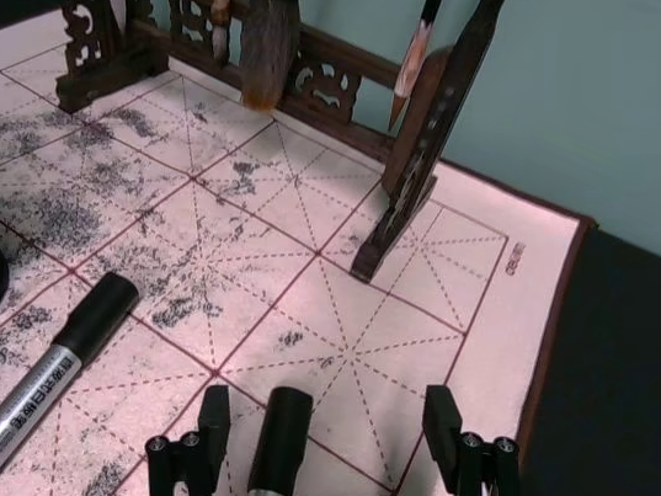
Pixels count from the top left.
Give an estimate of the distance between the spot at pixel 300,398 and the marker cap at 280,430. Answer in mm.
18mm

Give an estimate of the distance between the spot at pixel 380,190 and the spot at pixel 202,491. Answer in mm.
265mm

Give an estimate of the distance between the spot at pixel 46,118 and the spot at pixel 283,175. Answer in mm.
178mm

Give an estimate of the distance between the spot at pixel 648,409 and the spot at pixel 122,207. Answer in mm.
320mm

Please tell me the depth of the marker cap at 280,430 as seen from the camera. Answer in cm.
20.5cm

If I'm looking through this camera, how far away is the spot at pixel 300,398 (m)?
0.217m

